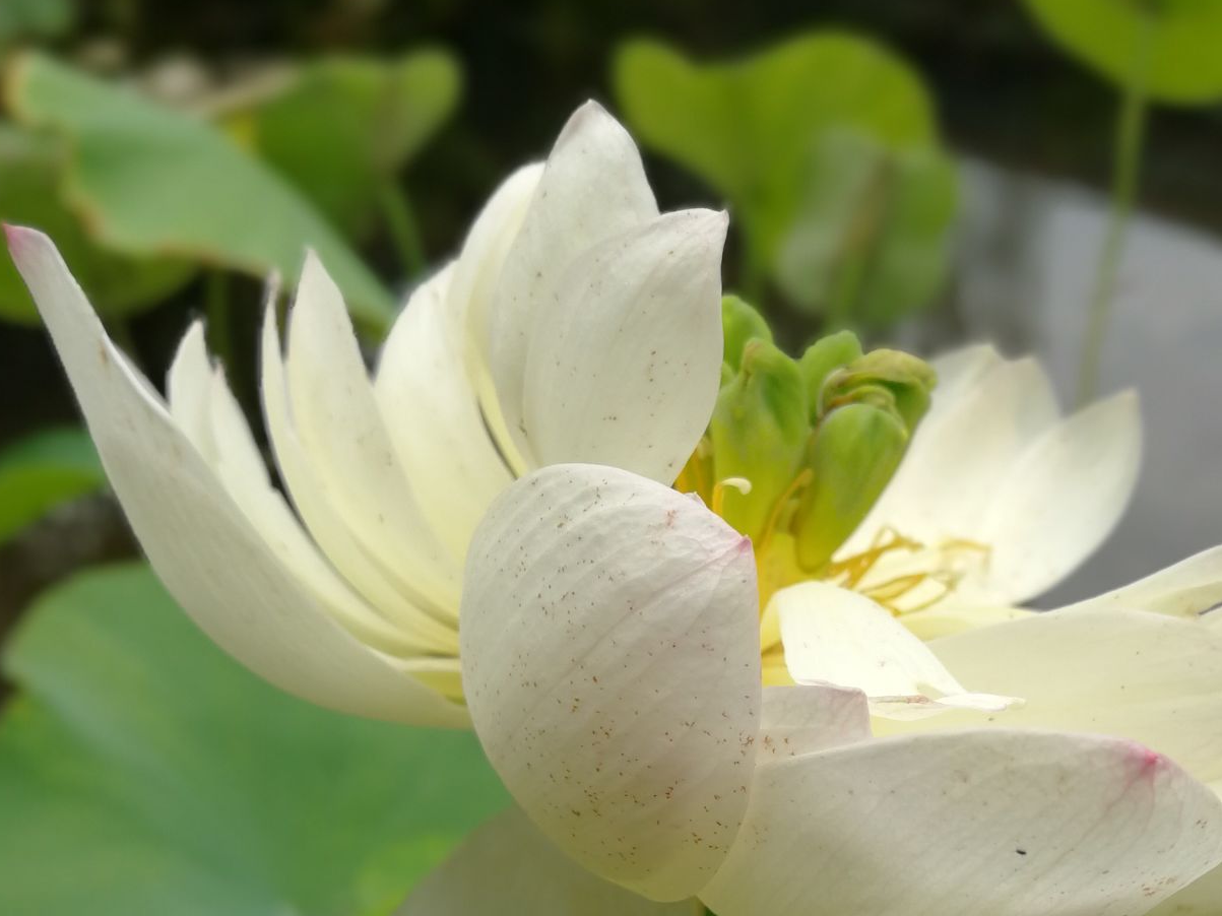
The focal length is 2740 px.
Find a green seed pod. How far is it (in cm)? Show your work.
Position in the image: (757, 436)
Endpoints: (746, 534), (769, 341)
Size in the image = sqrt((769 - 746)^2 + (534 - 341)^2) = 194 px
Real size ≈ 2.4 cm
Depth = focal length * real size / size in the image = 2740 * 2.4 / 194 = 33.9 cm
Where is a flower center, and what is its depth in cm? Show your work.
Position in the image: (805, 447)
Endpoints: (767, 606), (821, 339)
Size in the image = sqrt((821 - 767)^2 + (606 - 339)^2) = 272 px
Real size ≈ 3.4 cm
Depth = focal length * real size / size in the image = 2740 * 3.4 / 272 = 34.2 cm
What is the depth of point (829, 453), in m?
0.335
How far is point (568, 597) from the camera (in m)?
0.281
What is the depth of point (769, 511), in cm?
34.4
